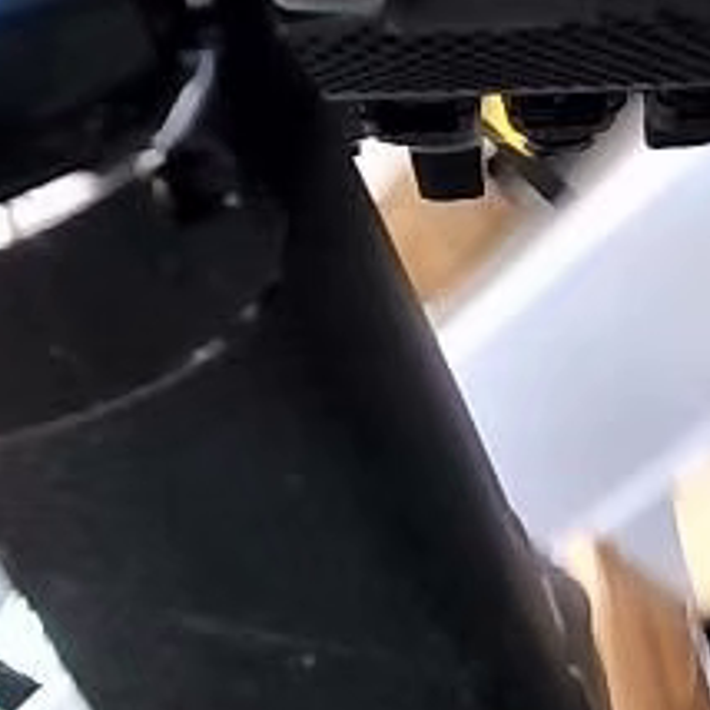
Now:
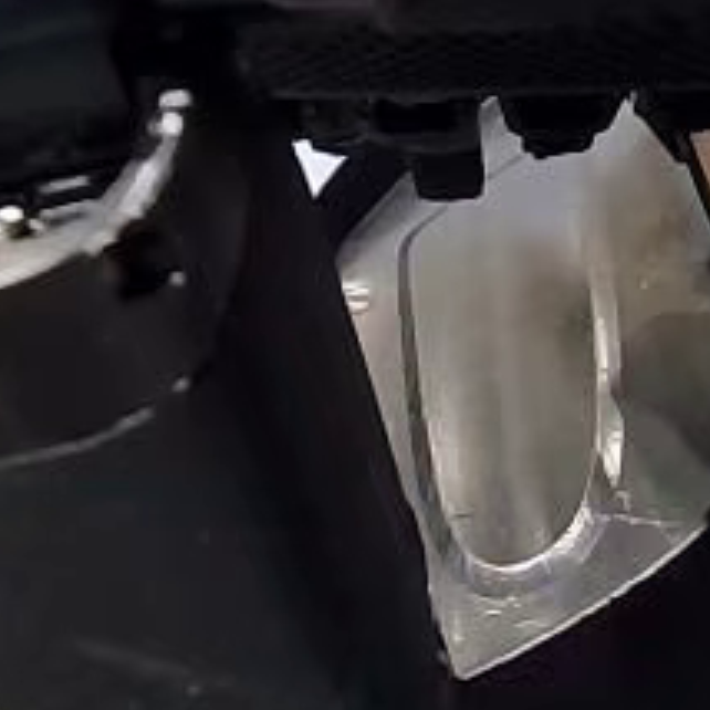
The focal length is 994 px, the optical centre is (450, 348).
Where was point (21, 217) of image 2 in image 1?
moved
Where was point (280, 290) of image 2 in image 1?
on the gripper
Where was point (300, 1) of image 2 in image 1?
on the gripper
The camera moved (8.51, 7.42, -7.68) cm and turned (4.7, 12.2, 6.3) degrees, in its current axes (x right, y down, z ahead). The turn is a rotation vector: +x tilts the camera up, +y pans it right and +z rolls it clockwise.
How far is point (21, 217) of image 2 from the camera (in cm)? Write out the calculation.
Same point in image 1: it moved, so can't triangulate
Depth by eye ≈ 5.7 cm
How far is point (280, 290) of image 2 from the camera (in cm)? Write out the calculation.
Same point in image 1: it moves with the camera, so can't triangulate
Depth by eye ≈ 6.2 cm
